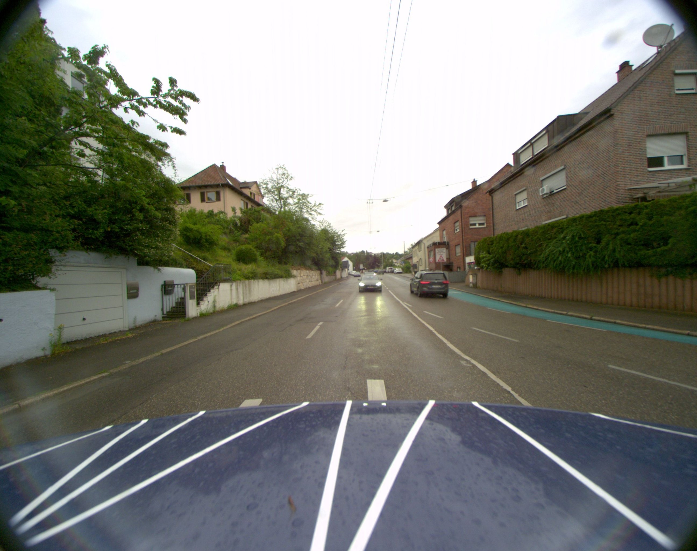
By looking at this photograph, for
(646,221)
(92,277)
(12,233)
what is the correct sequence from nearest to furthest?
(12,233)
(92,277)
(646,221)

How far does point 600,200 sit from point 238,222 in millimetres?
25354

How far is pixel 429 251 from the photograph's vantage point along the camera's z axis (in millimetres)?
36558

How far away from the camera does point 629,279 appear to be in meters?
9.59

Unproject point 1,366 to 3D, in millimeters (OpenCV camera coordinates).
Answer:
(-6813, 1726, 4792)

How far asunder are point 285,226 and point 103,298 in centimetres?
1621

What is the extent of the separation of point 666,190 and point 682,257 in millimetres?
3892

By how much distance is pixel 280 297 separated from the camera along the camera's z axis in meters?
18.7

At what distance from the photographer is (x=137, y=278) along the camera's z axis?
29.5ft

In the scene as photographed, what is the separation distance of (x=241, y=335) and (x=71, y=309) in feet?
15.1

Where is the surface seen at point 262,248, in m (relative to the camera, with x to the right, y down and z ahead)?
(-7.36, -2.52, 20.73)

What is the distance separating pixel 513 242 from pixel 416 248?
43.9 meters

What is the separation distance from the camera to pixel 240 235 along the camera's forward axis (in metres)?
21.5

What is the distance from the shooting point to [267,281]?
17.2m

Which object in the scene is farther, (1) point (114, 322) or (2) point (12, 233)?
(1) point (114, 322)

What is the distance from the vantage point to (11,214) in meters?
4.77

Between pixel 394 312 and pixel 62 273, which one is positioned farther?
pixel 394 312

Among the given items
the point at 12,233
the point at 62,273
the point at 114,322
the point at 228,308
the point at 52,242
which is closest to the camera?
the point at 12,233

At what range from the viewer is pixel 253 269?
619 inches

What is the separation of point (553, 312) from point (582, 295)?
2.67 metres

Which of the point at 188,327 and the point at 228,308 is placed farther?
the point at 228,308

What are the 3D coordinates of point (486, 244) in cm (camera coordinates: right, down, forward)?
(960, -237, 1726)

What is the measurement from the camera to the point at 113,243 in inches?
309
